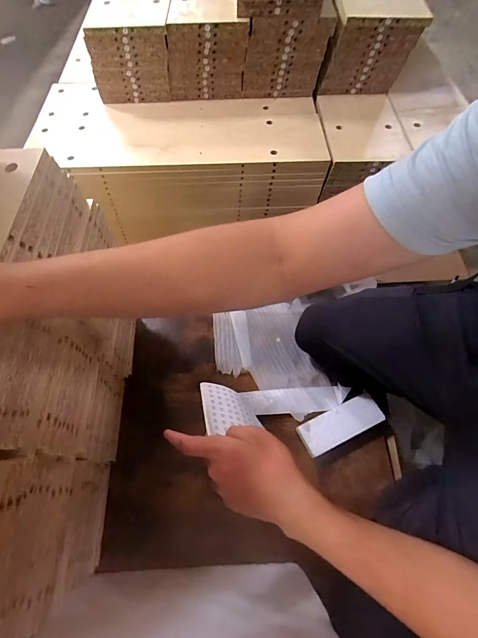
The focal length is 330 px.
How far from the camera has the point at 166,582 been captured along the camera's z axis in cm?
49.8

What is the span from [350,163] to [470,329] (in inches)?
15.07

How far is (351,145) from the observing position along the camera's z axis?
2.289 ft

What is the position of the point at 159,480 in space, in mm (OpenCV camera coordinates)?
(-157, 314, 662)

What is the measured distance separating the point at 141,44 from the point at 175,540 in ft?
3.170

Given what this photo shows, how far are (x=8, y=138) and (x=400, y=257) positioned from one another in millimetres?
2013

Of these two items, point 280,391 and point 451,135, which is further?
point 280,391

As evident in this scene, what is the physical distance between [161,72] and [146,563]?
0.983 m

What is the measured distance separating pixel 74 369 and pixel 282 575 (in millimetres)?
432

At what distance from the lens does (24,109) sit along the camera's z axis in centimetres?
145.3

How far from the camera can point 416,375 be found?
0.596 m

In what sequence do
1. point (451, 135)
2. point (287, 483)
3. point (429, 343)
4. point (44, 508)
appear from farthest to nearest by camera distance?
1. point (429, 343)
2. point (44, 508)
3. point (287, 483)
4. point (451, 135)

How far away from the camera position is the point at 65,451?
40.6 cm

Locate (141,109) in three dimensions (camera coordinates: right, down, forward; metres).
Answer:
(-0.230, -0.492, 0.729)

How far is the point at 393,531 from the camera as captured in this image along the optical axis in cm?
33.3

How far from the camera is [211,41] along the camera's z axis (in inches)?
25.20

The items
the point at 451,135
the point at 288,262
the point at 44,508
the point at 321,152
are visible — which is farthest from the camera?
the point at 321,152

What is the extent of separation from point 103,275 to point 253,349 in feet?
1.825

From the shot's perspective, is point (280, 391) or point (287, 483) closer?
point (287, 483)

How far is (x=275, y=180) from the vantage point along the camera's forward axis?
688mm

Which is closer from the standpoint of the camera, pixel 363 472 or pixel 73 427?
pixel 73 427

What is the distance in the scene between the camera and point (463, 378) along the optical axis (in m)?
0.573

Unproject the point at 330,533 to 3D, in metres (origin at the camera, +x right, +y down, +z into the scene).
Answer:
(0.080, 0.189, 0.310)
